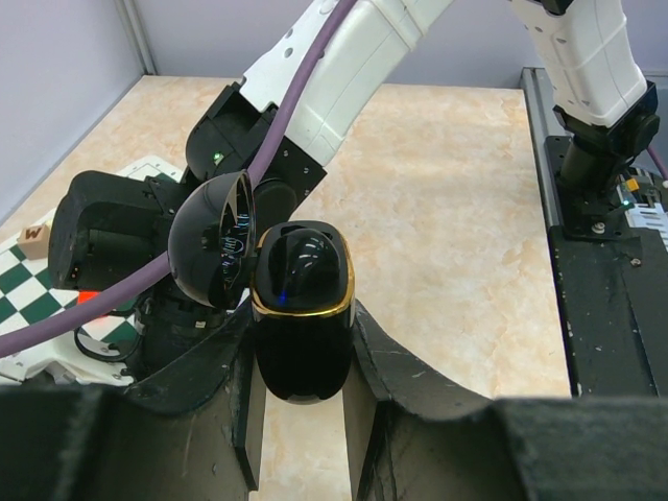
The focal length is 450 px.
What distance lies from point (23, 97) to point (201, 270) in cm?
73.6

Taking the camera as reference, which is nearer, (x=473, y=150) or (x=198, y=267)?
(x=198, y=267)

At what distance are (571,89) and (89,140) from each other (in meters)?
0.698

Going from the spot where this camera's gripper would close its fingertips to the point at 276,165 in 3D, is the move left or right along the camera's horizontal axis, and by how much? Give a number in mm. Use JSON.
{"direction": "left", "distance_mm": 24}

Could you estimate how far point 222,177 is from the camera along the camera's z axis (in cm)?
10.8

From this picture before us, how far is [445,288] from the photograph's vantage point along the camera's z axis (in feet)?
1.627

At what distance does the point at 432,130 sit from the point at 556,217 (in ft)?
0.754

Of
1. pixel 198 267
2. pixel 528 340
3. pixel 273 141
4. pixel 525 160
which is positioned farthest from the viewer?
pixel 525 160

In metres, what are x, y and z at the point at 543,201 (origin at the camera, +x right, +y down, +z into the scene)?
(0.263, -0.061, 0.587)

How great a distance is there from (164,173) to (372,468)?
0.653 metres

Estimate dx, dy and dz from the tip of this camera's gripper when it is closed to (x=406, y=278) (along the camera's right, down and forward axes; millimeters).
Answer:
(90, 11, 359)

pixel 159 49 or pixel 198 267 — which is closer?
pixel 198 267

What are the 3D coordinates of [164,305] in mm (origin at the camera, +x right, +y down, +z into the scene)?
(-114, 37, 296)

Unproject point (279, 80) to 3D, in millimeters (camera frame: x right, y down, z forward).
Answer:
(-33, -100, 264)

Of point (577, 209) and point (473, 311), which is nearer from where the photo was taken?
point (473, 311)

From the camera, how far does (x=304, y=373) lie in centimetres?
10.7

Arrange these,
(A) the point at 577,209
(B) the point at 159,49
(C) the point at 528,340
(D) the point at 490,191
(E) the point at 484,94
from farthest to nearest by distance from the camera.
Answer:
(B) the point at 159,49 > (E) the point at 484,94 > (D) the point at 490,191 > (A) the point at 577,209 > (C) the point at 528,340

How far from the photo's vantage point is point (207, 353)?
9.4cm

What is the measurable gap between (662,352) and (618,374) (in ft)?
0.160

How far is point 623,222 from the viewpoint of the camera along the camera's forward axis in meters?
0.539

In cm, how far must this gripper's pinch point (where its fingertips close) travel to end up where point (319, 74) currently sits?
16.2

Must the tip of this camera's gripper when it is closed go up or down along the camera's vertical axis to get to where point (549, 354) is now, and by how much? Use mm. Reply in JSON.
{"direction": "down", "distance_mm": 79}

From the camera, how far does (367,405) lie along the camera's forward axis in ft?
0.257

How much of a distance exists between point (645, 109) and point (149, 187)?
48.0cm

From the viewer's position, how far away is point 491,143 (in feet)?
2.199

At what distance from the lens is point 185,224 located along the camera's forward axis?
0.093m

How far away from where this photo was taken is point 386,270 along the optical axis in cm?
51.5
